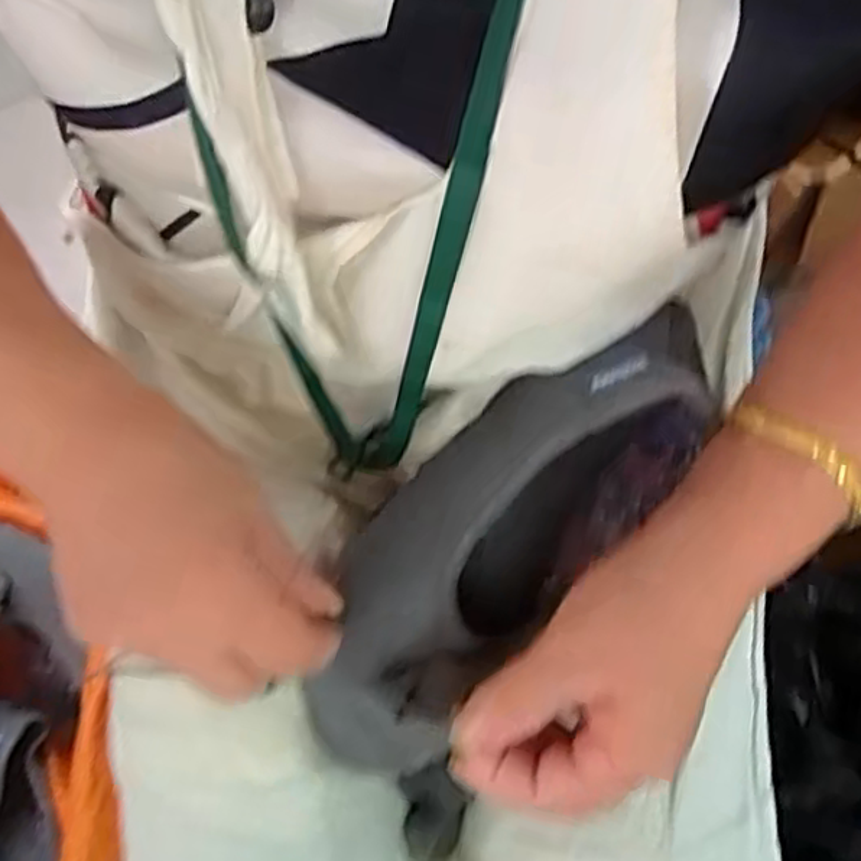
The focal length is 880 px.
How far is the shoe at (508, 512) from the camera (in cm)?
38.1
